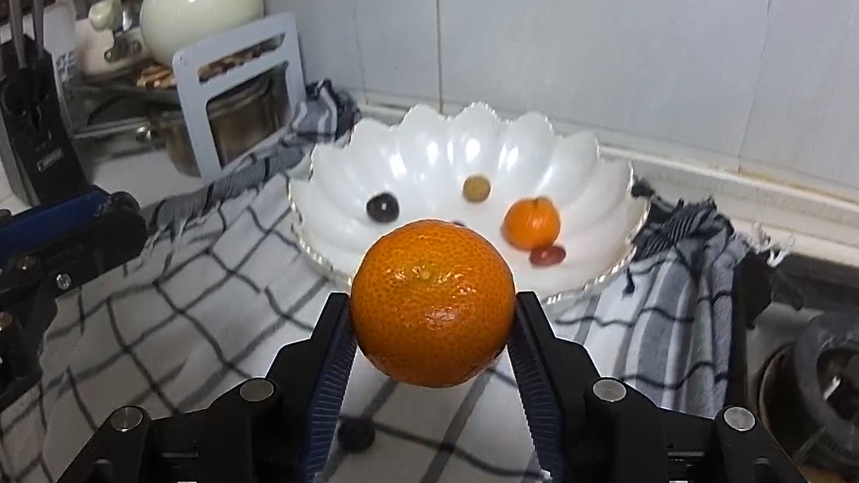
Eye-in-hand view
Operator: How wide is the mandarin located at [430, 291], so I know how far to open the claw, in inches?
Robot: 1.6 inches
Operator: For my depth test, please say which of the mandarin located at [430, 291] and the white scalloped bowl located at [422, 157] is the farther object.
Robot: the white scalloped bowl
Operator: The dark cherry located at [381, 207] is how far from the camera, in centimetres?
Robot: 40.3 centimetres
